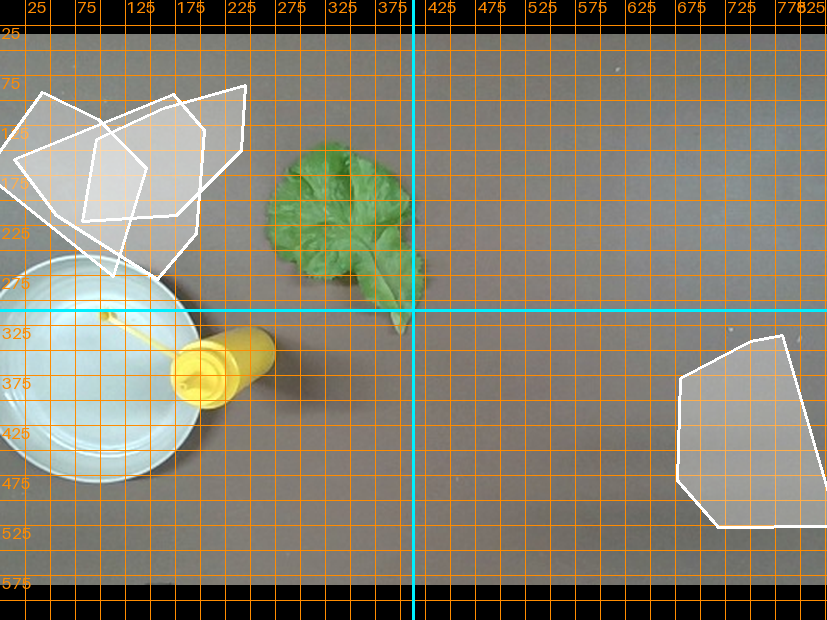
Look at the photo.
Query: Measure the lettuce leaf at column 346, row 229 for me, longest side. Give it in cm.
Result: roughly 14.6 cm
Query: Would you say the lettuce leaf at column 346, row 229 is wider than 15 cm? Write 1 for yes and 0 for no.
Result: 0
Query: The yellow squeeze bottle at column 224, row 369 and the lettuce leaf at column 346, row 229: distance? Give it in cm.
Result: roughly 18.5 cm
